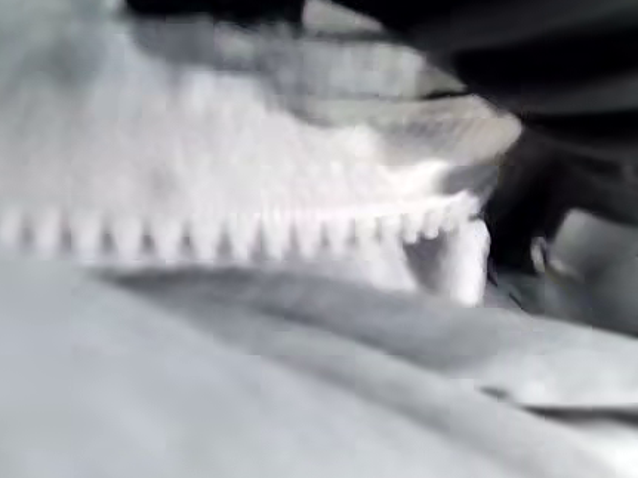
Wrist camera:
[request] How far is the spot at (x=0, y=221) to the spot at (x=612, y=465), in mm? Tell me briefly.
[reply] distance from the spot at (x=0, y=221) to the spot at (x=612, y=465) is roughly 105 mm
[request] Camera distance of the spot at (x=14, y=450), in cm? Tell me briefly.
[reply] From where the picture was taken, the spot at (x=14, y=450) is about 6.3 cm away.
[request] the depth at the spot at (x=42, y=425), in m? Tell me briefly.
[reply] From the lens, the spot at (x=42, y=425) is about 0.066 m away.
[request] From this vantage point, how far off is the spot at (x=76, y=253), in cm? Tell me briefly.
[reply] In this image, the depth of the spot at (x=76, y=253) is roughly 7.6 cm.
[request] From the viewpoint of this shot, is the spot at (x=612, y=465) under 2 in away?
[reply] Nope.
